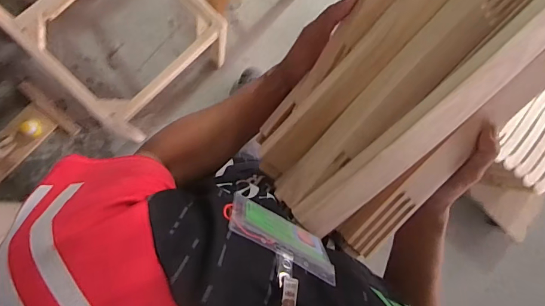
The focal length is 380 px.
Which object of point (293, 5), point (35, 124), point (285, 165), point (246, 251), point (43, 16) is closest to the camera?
point (246, 251)

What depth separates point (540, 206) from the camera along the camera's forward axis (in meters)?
1.70

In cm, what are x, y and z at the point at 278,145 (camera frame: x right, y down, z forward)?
(0.7, -0.9, 44.6)

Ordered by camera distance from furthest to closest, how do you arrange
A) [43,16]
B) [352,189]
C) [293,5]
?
1. [293,5]
2. [43,16]
3. [352,189]

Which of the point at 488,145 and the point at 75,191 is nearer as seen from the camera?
the point at 75,191

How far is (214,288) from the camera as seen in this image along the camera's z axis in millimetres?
239

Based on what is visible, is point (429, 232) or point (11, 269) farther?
point (429, 232)

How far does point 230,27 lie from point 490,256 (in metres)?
1.56

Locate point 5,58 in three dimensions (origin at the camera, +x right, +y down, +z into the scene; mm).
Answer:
(-958, -338, 1348)

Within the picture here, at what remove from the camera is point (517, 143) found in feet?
4.64

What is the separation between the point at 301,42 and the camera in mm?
476

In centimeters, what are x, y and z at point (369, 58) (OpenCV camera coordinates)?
(11.1, -10.8, 43.2)

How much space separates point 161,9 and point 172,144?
45.98 inches

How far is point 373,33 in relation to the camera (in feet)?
1.41

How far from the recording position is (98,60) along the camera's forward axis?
1402mm

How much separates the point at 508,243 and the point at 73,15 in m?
2.02

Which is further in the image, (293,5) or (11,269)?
(293,5)

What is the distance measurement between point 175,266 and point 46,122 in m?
1.32

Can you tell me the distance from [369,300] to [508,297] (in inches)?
72.73

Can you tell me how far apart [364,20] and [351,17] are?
16 millimetres

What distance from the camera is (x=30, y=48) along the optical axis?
102.0 cm

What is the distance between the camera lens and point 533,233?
5.558 feet

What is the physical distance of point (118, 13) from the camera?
55.12 inches
